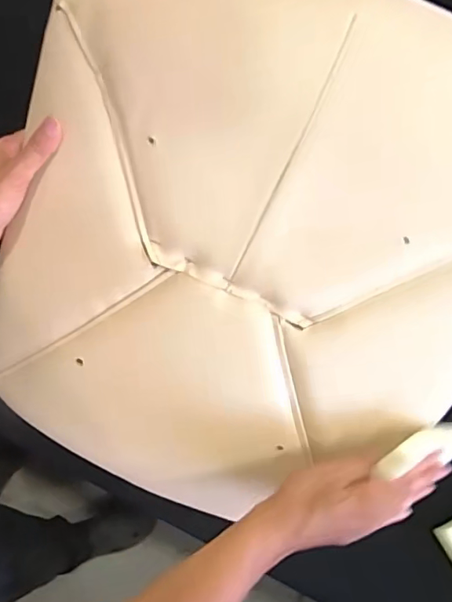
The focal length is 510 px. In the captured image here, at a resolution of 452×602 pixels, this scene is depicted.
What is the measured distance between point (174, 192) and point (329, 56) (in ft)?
0.487

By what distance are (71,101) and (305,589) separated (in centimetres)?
56.8

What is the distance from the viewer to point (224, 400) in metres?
0.508

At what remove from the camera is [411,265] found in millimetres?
446

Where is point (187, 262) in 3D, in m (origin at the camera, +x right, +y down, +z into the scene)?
(-0.040, -0.030, 0.456)

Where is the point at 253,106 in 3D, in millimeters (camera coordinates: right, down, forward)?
(13, -144, 408)

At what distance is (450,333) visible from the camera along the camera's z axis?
0.478m

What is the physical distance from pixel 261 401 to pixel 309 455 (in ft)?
0.229

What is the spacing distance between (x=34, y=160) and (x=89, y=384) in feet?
0.729

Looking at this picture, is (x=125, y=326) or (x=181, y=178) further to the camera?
(x=125, y=326)

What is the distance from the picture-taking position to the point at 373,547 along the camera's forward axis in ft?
1.966

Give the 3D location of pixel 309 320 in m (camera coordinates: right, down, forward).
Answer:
(0.065, 0.021, 0.466)

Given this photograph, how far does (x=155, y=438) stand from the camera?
1.660 feet

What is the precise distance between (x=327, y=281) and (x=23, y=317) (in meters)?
0.309

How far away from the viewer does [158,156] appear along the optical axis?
429mm

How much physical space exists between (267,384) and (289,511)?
11.8cm

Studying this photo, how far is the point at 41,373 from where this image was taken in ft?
1.689

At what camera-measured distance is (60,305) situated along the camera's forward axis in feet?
1.623

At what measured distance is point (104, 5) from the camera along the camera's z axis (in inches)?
16.72
